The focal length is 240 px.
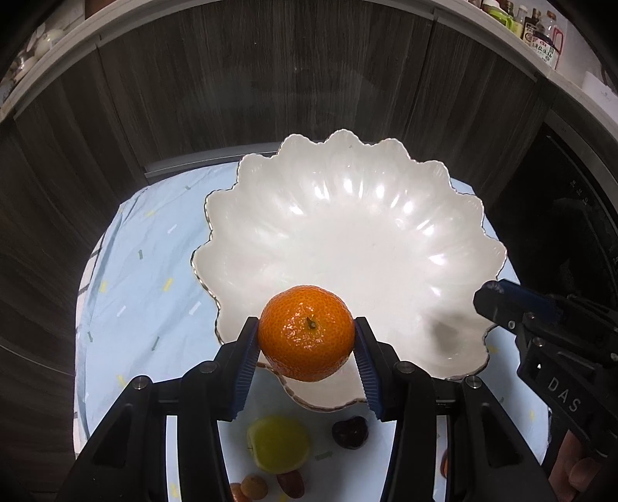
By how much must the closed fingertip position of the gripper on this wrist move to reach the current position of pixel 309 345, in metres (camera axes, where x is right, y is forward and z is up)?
(0.001, -0.036, 0.000)

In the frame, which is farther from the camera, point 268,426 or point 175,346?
point 175,346

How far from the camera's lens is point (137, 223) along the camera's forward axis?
256mm

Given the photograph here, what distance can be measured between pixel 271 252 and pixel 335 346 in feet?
0.50

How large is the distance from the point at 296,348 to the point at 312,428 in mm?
121

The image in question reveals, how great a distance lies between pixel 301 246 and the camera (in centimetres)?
24.6

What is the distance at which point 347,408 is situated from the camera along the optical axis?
17.0 centimetres

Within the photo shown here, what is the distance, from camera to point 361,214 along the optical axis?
273 mm

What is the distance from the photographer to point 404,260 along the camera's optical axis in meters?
0.24

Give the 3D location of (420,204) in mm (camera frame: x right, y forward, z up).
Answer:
(137, 256, 70)

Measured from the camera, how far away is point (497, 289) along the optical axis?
121 mm

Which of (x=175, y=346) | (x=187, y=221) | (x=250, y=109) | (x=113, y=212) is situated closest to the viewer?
(x=175, y=346)

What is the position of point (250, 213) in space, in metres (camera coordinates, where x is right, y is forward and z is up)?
(-0.055, 0.226, 0.048)

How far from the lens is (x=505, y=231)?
0.55 meters

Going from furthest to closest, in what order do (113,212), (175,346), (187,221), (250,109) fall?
(113,212), (250,109), (187,221), (175,346)

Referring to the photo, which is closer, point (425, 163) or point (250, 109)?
point (425, 163)

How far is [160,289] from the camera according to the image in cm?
21.4

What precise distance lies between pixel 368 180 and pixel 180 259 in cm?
23.6

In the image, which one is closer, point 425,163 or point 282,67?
point 425,163

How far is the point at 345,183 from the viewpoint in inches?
10.70

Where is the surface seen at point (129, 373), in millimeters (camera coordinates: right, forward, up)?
(-171, 164, -107)

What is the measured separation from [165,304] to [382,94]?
0.49 meters

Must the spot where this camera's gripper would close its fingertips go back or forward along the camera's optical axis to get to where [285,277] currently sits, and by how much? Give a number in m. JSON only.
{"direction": "forward", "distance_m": 0.096}

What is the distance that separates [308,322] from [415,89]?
1.600ft

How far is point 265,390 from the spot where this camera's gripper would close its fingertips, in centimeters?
9.2

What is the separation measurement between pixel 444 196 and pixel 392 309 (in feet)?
0.49

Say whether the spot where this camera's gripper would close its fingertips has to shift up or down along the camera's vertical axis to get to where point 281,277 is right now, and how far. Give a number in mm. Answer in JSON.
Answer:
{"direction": "up", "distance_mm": 21}
